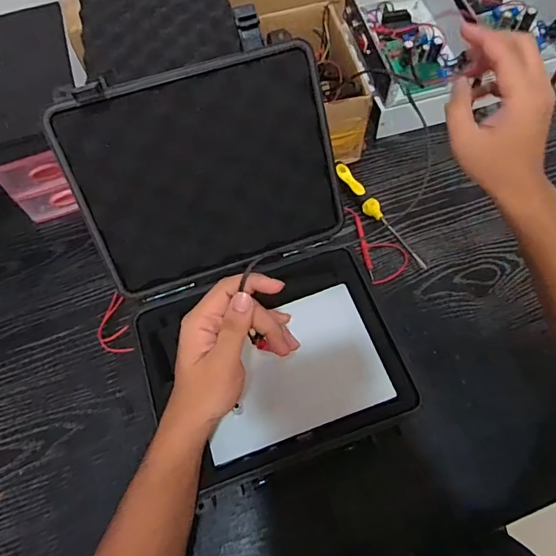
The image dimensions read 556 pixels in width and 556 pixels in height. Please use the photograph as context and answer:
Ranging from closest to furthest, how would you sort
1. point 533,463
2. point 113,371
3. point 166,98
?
1. point 166,98
2. point 533,463
3. point 113,371

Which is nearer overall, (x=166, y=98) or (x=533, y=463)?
(x=166, y=98)

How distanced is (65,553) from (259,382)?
0.920 feet

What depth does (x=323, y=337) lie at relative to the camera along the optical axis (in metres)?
0.518

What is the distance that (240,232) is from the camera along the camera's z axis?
0.526 meters

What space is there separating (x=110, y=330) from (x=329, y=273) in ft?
0.989

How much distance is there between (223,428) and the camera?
0.483 m

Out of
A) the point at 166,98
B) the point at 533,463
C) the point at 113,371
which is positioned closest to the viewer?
the point at 166,98

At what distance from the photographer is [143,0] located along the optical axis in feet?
1.979

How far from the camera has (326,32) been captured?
0.704 meters

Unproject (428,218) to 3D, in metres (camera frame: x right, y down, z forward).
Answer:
(0.220, -0.086, 0.654)

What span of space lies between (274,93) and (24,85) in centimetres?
34.7

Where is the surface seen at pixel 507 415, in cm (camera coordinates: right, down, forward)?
(27.4, 16.4, 53.3)

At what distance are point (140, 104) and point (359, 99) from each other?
0.295 metres

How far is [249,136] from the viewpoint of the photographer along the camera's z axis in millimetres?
489

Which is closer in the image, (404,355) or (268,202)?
(268,202)

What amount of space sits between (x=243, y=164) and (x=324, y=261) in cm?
14.8

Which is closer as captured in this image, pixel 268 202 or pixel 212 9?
pixel 268 202

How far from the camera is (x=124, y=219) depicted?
49.2cm

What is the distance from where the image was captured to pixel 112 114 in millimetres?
451

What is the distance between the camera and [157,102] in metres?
0.457

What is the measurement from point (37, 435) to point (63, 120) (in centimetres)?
37.6

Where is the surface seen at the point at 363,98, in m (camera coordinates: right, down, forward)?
(0.115, -0.240, 0.600)
